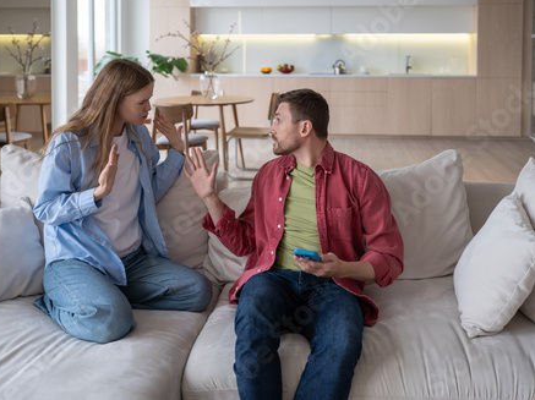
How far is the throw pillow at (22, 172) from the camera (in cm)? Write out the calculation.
Opposite edges: (12, 144), (12, 206)
Real span ≈ 22.2 cm
Span in pixels = 206 - 144 = 62 px
Focal length ≈ 700 px
Depth = focal length * real span / span in pixels = 700 * 22.2 / 62 = 250.6 cm
